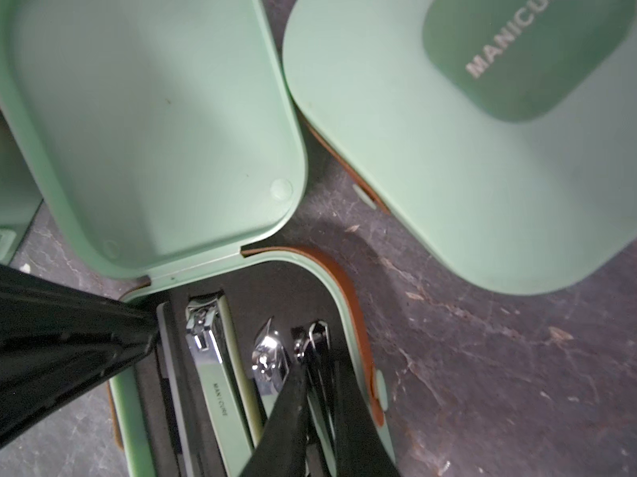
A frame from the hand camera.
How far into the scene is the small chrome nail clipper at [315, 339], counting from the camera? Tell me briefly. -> The camera is 10.1cm from the small chrome nail clipper at [315, 339].
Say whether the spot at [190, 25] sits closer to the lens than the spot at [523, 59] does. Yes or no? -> no
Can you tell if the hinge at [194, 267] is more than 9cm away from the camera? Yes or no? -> yes
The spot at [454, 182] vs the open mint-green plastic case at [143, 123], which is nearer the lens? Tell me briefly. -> The spot at [454, 182], by the look of it.
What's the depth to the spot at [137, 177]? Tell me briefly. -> Approximately 10.7cm.
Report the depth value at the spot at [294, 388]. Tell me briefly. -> The camera is 8.0cm from the spot at [294, 388].
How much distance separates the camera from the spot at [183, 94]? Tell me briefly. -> 9.6cm from the camera.
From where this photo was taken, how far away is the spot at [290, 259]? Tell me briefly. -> 9.9cm or so.
